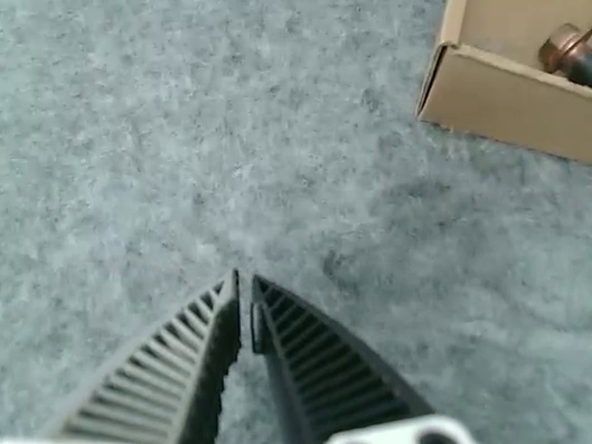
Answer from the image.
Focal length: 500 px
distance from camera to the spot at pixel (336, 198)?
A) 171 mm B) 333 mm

A

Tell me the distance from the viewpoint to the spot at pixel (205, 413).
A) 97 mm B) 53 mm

A

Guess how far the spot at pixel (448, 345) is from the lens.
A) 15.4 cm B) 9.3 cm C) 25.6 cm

A

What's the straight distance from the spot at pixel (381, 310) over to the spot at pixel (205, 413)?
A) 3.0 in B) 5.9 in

A

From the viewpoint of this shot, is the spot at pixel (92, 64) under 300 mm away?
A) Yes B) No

A

